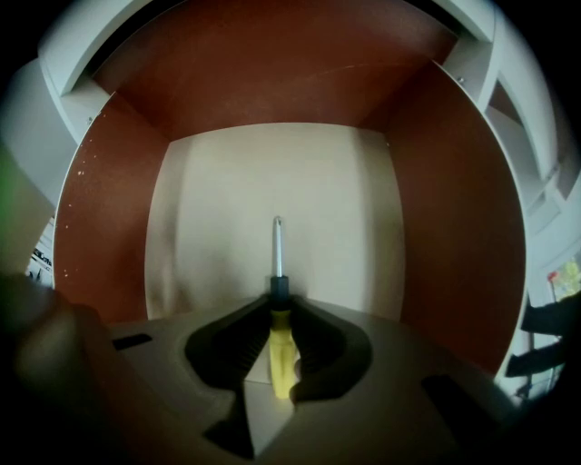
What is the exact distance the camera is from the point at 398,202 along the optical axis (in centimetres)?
10.8

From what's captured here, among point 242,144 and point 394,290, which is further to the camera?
point 242,144

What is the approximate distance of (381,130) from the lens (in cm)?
11.6

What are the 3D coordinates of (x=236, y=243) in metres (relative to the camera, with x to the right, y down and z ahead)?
(-0.043, 0.010, 0.116)

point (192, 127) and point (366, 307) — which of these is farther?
point (192, 127)

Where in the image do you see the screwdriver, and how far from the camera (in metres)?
(280, 309), 0.104 metres

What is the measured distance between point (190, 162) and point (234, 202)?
0.08 metres

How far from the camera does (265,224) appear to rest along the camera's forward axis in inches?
4.57

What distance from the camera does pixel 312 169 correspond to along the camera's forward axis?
119mm

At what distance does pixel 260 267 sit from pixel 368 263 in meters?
0.09

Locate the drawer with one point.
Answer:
(109, 210)

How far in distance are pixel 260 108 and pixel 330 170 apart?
0.10 m

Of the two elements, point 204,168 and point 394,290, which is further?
point 204,168

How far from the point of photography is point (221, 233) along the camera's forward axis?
0.386 ft

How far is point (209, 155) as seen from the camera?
0.13m

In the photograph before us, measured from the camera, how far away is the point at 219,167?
0.414ft

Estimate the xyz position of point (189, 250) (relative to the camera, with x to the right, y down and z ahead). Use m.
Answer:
(-0.095, 0.018, 0.118)

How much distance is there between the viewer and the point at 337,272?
108mm

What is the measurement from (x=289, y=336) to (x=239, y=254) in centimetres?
8.4
